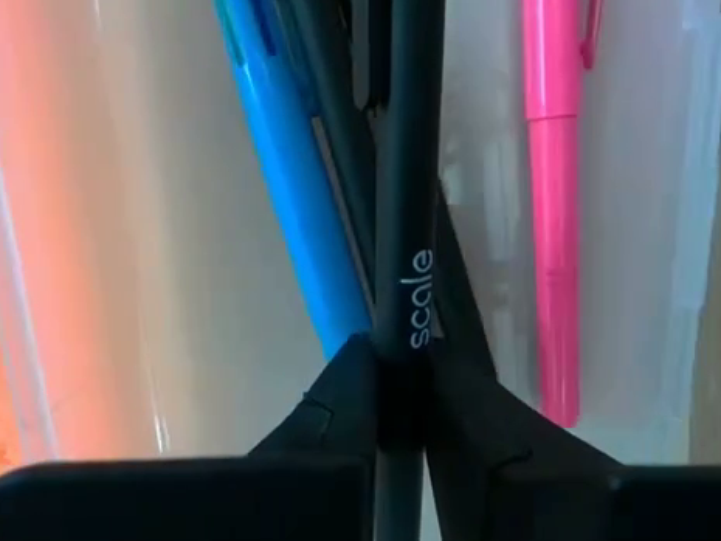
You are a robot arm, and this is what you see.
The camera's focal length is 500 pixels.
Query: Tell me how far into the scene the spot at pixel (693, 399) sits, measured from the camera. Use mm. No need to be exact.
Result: 128 millimetres.
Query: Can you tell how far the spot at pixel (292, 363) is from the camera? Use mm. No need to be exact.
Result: 134 millimetres.
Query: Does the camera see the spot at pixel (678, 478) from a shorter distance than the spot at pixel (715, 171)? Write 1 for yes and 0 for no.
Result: 1
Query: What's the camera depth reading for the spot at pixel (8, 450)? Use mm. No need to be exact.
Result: 148 millimetres.
